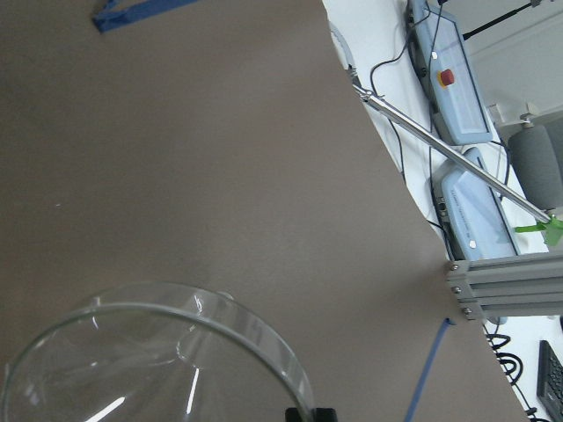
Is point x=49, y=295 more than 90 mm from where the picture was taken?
Yes

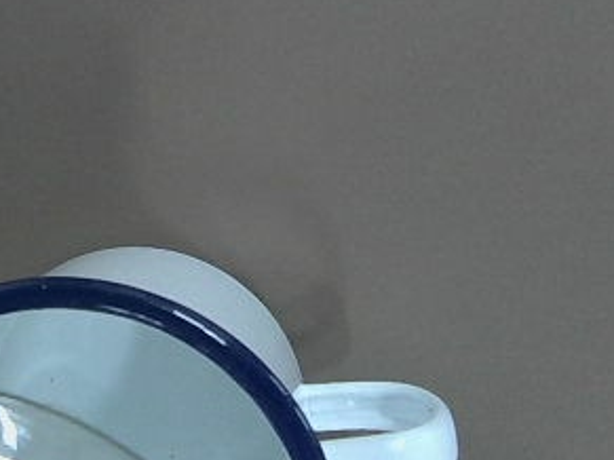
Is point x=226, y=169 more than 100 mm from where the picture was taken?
Yes

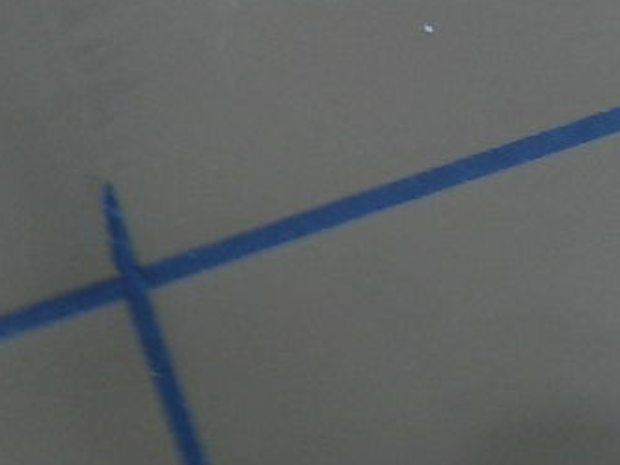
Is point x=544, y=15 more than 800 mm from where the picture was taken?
No

